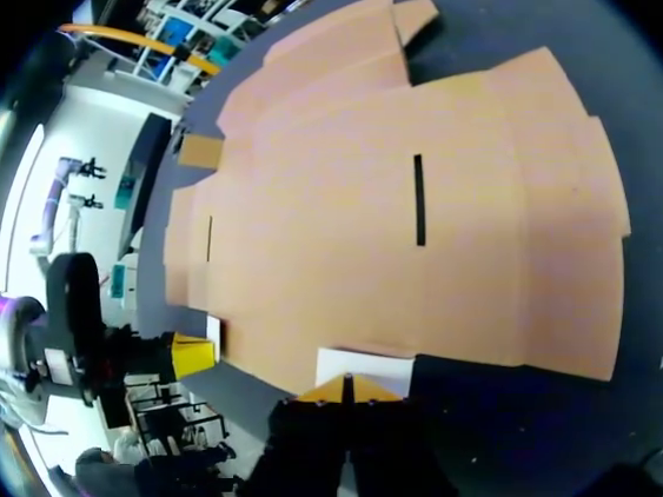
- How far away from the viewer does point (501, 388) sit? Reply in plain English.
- The camera is 2.6in from point (501, 388).
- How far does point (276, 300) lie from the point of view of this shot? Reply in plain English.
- 5.8in.
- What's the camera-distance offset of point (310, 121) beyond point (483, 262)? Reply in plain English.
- Roughly 3.3in.
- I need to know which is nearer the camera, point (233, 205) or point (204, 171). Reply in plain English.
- Point (233, 205), by the look of it.
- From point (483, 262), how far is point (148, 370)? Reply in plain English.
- Looks like 8.6in.
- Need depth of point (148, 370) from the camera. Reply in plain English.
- Looks like 5.1in.
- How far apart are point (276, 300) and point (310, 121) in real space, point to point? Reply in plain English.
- roughly 5.1in
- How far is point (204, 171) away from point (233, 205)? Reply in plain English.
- roughly 5.1in
